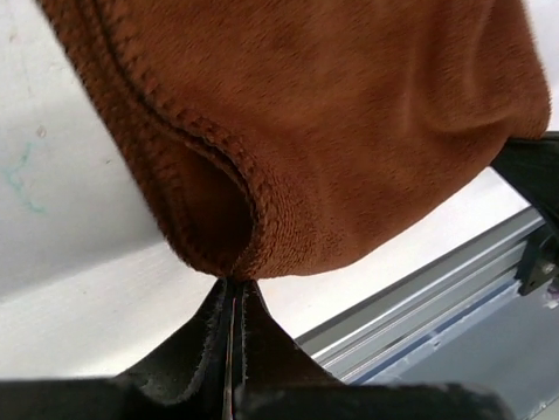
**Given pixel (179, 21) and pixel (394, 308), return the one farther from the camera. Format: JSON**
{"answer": "pixel (394, 308)"}

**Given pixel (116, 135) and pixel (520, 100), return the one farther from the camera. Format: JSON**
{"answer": "pixel (520, 100)"}

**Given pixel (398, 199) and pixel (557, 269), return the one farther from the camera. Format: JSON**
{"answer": "pixel (557, 269)"}

